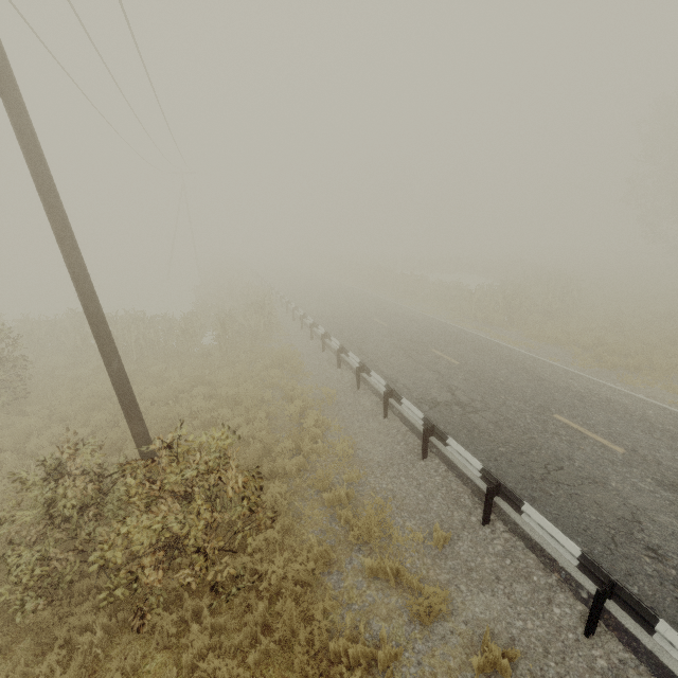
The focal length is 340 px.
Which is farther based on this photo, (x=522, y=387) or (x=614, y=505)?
(x=522, y=387)

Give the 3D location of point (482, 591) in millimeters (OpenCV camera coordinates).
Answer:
(2211, 3893, 5223)

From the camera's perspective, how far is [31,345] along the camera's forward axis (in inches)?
621

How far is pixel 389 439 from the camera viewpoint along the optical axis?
9031 millimetres

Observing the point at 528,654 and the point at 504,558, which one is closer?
the point at 528,654

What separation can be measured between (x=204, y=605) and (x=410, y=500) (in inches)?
159

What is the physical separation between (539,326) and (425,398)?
11.4 meters

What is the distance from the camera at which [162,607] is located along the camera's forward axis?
507 centimetres

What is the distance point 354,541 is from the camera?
230 inches

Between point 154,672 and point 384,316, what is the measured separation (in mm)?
17631

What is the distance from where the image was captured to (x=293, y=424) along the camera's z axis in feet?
32.3

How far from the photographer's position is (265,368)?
44.8 feet

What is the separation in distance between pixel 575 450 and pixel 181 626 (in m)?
8.57

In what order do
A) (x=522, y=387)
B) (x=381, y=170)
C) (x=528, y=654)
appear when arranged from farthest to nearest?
(x=381, y=170)
(x=522, y=387)
(x=528, y=654)

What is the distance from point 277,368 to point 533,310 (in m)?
15.7

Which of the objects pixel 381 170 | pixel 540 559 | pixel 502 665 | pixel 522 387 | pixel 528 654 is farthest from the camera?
pixel 381 170

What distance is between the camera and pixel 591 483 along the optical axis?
22.9 ft

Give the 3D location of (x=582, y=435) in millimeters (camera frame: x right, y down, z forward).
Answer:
(6085, 2426, 8484)

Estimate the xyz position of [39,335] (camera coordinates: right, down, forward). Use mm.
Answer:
(-14635, -181, 16578)

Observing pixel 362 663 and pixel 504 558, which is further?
pixel 504 558

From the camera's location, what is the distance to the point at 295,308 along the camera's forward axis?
20.6 m

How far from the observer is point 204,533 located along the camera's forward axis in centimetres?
507

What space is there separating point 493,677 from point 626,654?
5.96 ft
